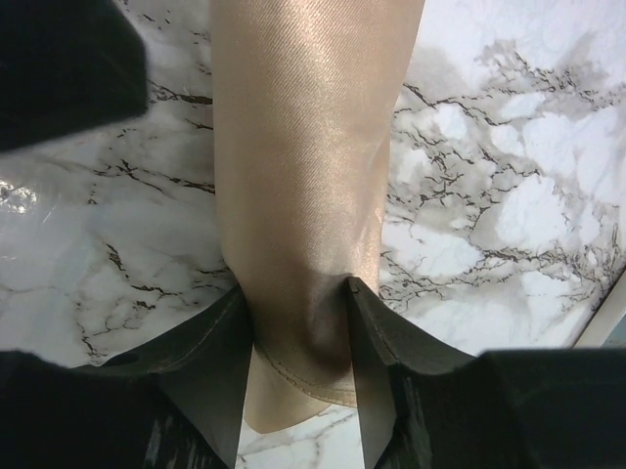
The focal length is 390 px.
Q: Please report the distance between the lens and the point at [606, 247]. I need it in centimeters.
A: 26.8 cm
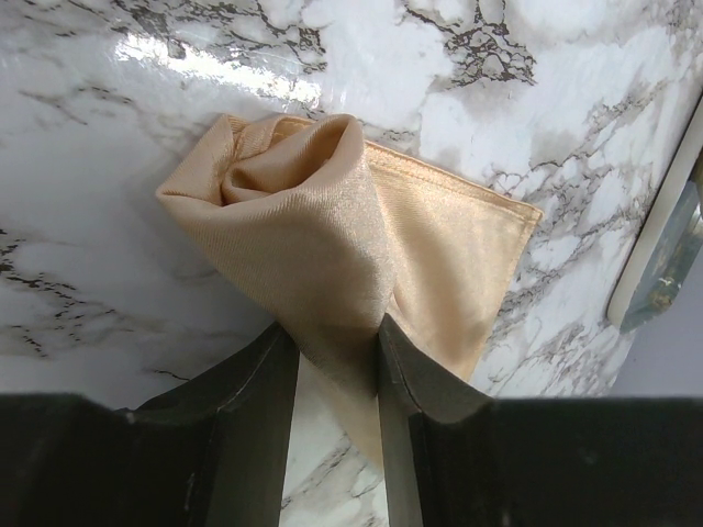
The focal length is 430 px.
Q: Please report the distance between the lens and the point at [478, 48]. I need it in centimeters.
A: 16.4 cm
